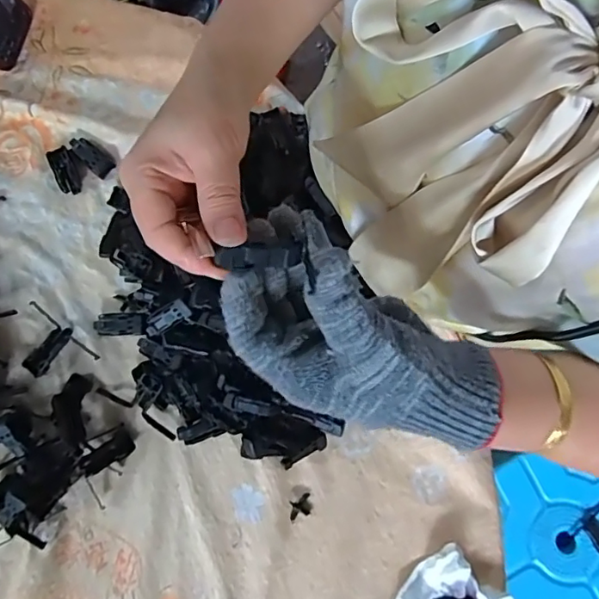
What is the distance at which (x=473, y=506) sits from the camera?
522 mm

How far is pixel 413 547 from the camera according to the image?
517 mm

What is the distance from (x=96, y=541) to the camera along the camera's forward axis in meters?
0.500

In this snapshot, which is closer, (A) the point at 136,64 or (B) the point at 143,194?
(B) the point at 143,194

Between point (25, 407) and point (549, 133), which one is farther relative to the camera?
point (25, 407)

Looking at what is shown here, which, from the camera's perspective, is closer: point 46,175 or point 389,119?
point 389,119

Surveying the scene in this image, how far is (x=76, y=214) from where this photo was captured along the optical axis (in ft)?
1.655

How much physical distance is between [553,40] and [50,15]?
1.736 feet

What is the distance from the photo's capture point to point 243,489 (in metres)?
0.508

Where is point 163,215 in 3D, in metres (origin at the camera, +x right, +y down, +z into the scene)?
(-0.066, -0.041, 0.246)

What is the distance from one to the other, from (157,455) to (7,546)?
0.485 ft

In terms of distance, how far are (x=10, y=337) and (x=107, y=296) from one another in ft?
0.323

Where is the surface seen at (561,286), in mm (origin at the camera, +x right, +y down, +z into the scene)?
(121, -9, 255)

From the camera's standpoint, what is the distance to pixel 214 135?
0.807 ft

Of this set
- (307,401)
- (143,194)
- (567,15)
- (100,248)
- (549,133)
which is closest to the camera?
(567,15)

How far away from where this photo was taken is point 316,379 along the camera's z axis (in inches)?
10.64

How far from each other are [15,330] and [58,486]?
14.6 cm

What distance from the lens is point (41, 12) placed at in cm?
50.9

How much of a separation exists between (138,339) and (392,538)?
0.952 ft

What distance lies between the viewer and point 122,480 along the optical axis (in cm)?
50.1

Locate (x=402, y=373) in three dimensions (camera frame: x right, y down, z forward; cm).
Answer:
(4.8, 3.3, 26.2)

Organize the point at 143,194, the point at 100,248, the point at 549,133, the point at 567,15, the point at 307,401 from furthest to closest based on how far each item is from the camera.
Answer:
the point at 100,248, the point at 307,401, the point at 143,194, the point at 549,133, the point at 567,15

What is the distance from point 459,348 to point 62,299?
0.371 metres
